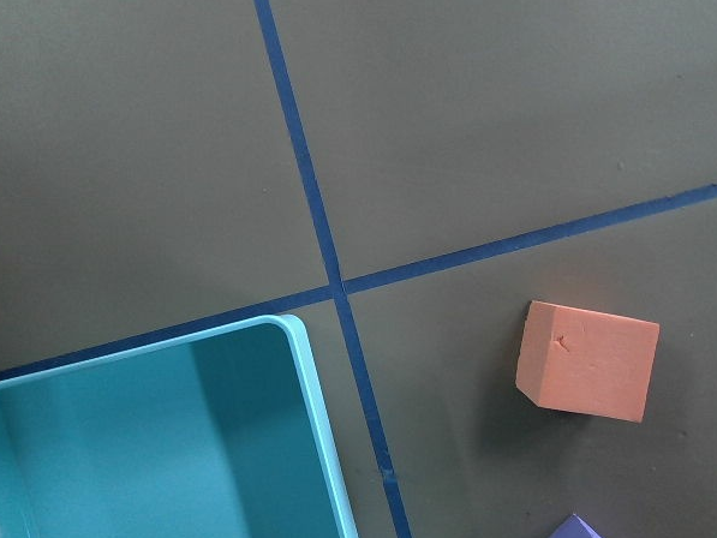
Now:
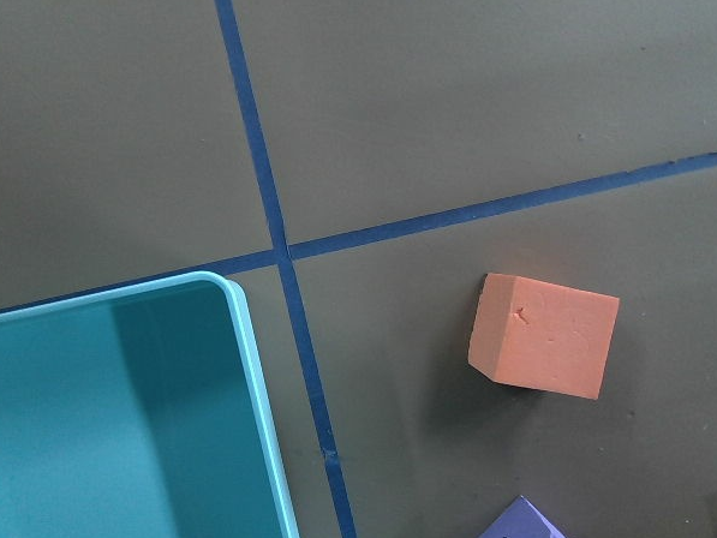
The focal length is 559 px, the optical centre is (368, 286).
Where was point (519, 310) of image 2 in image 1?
[560, 338]
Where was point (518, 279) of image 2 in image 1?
[558, 308]
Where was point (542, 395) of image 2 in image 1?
[589, 417]
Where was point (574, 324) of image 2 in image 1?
[615, 351]
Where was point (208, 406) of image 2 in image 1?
[275, 429]
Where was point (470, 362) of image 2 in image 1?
[517, 385]
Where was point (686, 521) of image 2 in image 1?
out of view
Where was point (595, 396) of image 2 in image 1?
[639, 420]
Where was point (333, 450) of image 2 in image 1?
[390, 469]
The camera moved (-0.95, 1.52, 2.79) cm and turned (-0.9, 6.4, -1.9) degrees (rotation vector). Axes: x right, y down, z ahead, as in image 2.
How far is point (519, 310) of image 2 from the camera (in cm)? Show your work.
Same point in image 1: (560, 338)
Lens distortion: small
Without the rotation = (560, 338) rotated by (0.9, -6.4, 1.9) degrees = (491, 333)
Shift in x = 491 − 519 = -28 px
Pixels from centre = 491 − 368 = 123 px
Depth = (focal length × move right − pixels from centre × move ahead) / shift = (559 × (-0.95) − 123 × 2.79) / (-28) = (-531.05 − 343.17) / (-28) = -874.22 / (-28) = 31.2 cm
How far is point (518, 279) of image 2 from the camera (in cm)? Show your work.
Same point in image 1: (558, 308)
Lens distortion: small
Without the rotation = (558, 308) rotated by (0.9, -6.4, 1.9) degrees = (490, 304)
Shift in x = 490 − 518 = -28 px
Pixels from centre = 490 − 368 = 122 px
Depth = (focal length × move right − pixels from centre × move ahead) / shift = (559 × (-0.95) − 122 × 2.79) / (-28) = (-531.05 − 340.38) / (-28) = -871.43 / (-28) = 31.1 cm
